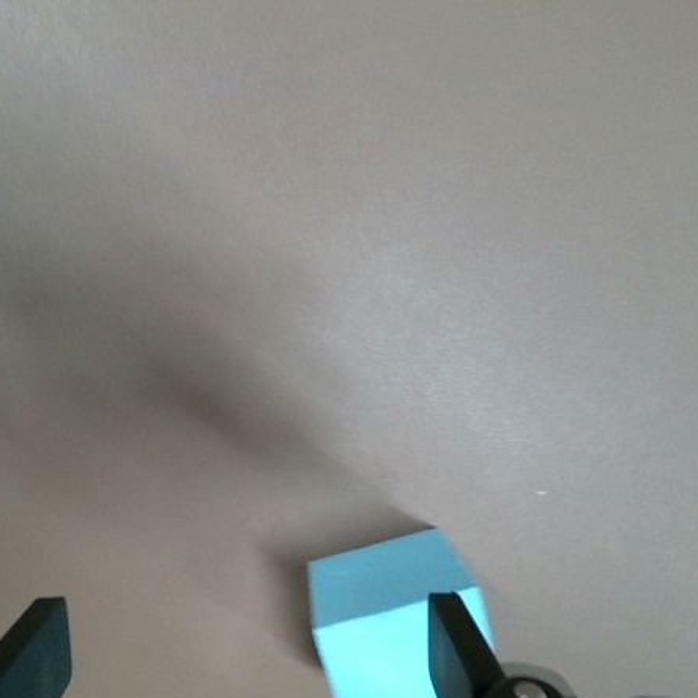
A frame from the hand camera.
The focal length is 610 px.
Moving forward 8 centimeters along where it's aimed, does the hand stay short of the light blue block seen at 389,631? (yes/no)
Answer:
No
gripper cam: up or down to line up with the light blue block seen at 389,631? Answer in a sentence.
Answer:
Nudge it down.
Does the light blue block seen at 389,631 appear on the left or right relative to the tool tip? Tell me briefly.
Answer:
Hmm, right.
